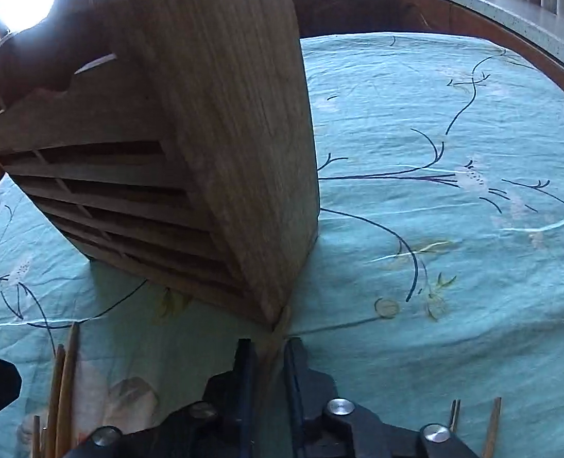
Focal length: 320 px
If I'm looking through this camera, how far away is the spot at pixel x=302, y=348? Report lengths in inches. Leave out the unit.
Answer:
4.3
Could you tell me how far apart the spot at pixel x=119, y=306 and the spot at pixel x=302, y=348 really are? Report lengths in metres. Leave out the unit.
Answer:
0.106
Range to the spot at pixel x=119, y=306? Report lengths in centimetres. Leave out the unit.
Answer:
15.3
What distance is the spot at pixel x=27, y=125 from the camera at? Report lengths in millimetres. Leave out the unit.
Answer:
76
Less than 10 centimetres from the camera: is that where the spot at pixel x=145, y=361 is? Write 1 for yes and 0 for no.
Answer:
0
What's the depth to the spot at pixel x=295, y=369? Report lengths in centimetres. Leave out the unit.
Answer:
9.5
